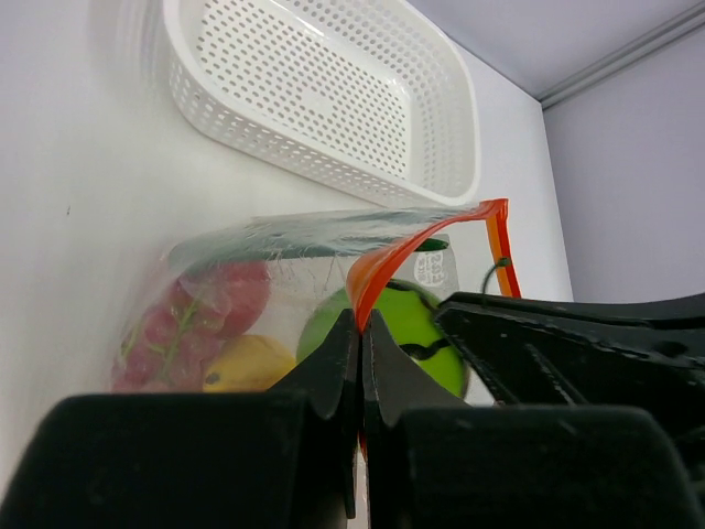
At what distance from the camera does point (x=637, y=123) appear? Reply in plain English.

Point (x=637, y=123) sits about 0.752m away.

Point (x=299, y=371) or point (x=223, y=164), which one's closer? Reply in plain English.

Closer: point (x=299, y=371)

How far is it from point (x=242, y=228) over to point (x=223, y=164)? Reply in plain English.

approx 0.068m

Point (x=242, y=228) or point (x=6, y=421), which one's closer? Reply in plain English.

Closer: point (x=6, y=421)

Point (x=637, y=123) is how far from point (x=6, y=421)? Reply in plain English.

approx 0.929m

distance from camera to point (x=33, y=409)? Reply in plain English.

That's 0.267m.

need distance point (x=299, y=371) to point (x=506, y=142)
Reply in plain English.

Looks like 0.740m.

